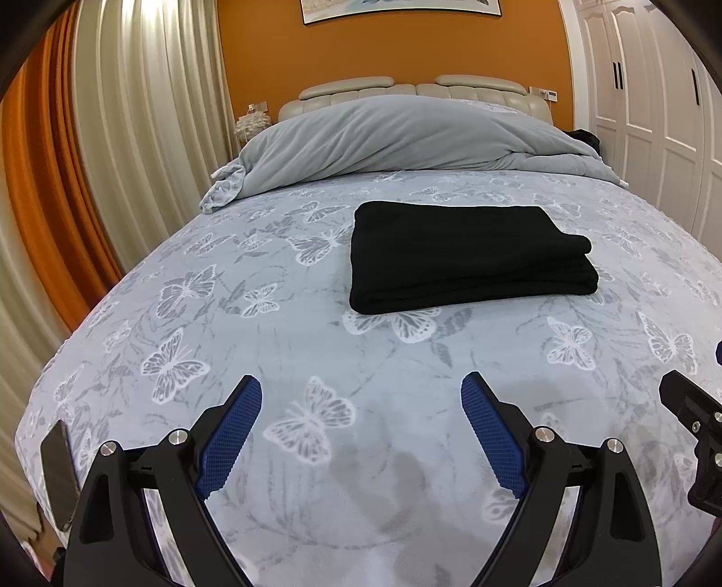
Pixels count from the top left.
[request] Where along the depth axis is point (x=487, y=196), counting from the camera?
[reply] About 57.7 centimetres
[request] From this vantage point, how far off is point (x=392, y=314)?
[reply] About 29.4 centimetres
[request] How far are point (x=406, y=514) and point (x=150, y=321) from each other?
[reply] About 42.0 centimetres
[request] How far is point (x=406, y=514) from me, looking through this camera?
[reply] About 13.9 centimetres
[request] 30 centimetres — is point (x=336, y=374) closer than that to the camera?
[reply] Yes
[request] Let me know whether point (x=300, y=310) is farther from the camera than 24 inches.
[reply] No
